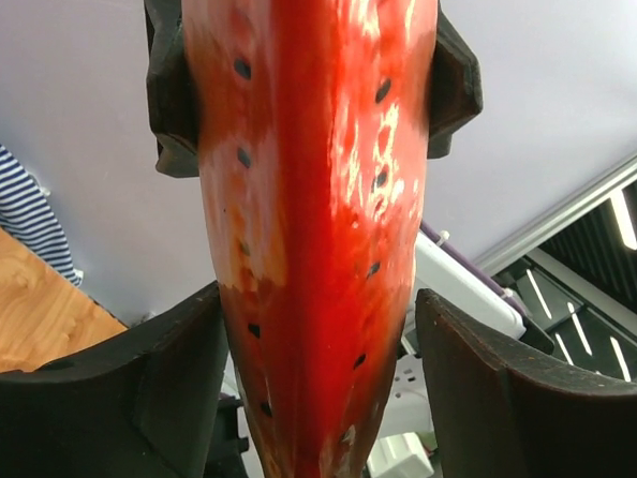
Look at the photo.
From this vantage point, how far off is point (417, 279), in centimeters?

32.5 centimeters

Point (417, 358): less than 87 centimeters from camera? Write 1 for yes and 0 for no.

1

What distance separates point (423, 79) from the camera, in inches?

3.7 inches

